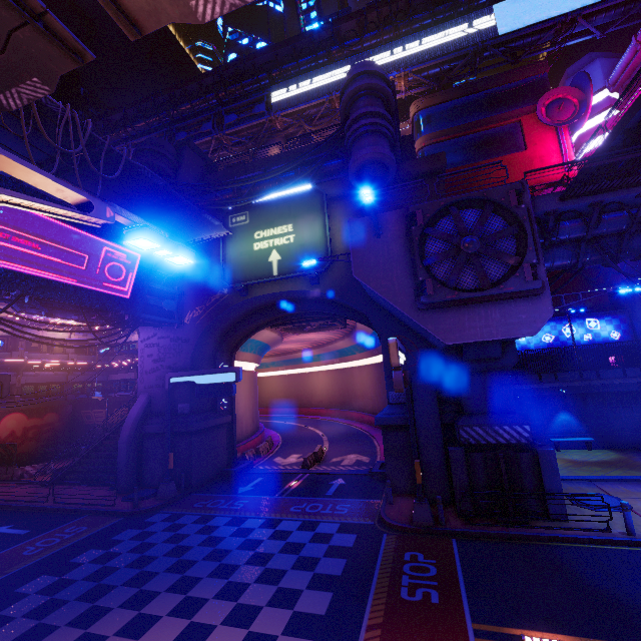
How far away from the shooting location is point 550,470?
42.1 feet

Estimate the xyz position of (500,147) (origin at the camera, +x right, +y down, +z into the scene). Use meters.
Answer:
(18.86, -18.13, 33.62)

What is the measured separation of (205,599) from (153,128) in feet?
197

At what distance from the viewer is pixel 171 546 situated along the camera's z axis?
13367 mm

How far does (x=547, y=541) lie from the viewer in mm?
11578

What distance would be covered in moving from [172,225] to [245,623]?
18400 mm

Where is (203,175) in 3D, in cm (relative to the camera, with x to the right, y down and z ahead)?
(-1022, -1267, 2806)

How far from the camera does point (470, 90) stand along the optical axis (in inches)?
1394

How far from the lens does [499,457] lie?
13.4 m

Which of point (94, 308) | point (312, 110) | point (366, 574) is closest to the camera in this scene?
point (366, 574)

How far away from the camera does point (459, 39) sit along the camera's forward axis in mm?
34562

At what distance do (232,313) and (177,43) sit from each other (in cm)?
8207

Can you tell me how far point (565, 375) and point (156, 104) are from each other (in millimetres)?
58519

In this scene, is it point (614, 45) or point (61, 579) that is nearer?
point (61, 579)

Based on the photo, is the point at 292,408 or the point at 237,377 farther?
the point at 292,408

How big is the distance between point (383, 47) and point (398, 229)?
36.3m

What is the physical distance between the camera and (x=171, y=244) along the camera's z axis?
3191mm

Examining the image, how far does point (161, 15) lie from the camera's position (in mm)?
5578

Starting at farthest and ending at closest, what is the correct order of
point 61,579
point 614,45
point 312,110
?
point 614,45, point 312,110, point 61,579

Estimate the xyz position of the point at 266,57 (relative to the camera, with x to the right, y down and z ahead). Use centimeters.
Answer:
(-676, -3315, 4041)

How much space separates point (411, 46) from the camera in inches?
1423

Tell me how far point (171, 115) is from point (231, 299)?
120ft
